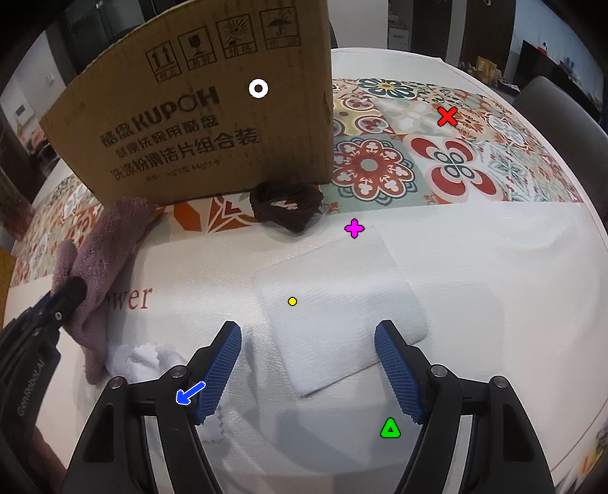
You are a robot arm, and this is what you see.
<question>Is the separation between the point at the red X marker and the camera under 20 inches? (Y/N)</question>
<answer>Y.</answer>
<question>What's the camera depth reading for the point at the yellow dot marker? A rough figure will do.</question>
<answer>Around 5 inches.</answer>
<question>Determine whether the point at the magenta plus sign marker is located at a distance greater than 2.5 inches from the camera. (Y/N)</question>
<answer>Y.</answer>
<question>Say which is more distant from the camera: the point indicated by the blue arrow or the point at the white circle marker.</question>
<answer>The point at the white circle marker.</answer>
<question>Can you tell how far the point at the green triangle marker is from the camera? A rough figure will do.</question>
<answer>Around 4 inches.</answer>
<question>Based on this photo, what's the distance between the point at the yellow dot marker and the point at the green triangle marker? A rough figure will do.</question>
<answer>Around 4 inches.</answer>
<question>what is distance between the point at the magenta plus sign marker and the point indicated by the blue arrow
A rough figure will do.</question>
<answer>Around 6 inches.</answer>
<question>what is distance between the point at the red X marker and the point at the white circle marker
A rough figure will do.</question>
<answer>Around 11 inches.</answer>
